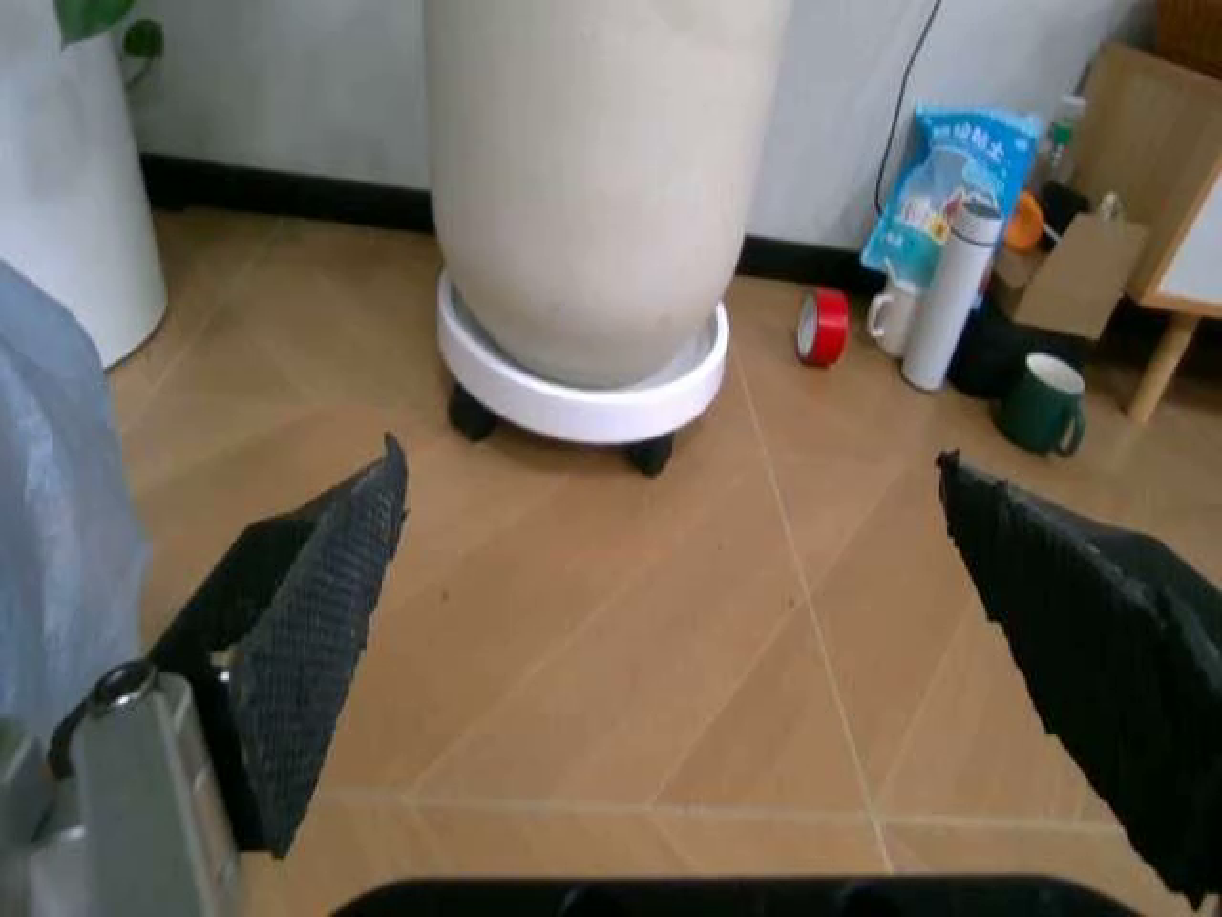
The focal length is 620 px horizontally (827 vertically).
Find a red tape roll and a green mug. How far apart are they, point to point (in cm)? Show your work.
Red tape roll: at (821, 327), depth ≈ 96.4 cm
Green mug: at (1045, 404), depth ≈ 89.5 cm
Difference in the image plane ≈ 32.1 cm
Depth difference = 96.4 − 89.5 = 6.9 cm
Distance = √(difference in the image plane² + depth difference²) = √(32.1² + 6.9²) = 32.8 cm
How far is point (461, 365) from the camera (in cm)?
73.0
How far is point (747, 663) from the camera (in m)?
0.622
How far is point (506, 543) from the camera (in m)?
0.682
